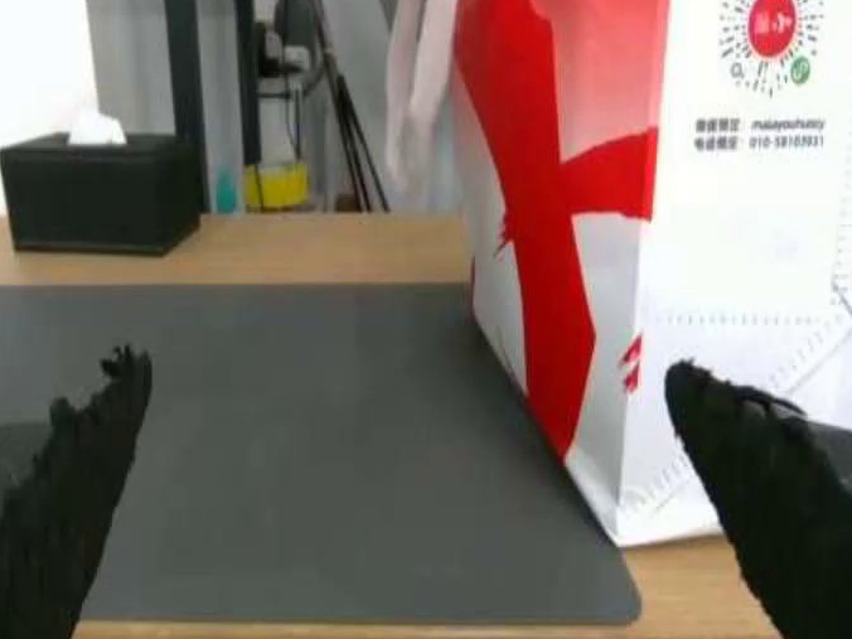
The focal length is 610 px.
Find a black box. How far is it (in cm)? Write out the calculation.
Position in the image: (129, 197)
Edge pixels: (5, 192), (200, 194)
Span in pixels = √((200 - 5)² + (194 - 192)²) = 195 px
Actual span ≈ 23.3 cm
Depth = focal length × actual span / span in pixels = 610 × 23.3 / 195 = 72.9 cm
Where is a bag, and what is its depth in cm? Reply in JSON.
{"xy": [705, 112], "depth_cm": 27.0}
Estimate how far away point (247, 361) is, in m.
0.511
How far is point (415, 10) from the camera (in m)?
0.401
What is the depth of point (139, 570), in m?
0.325
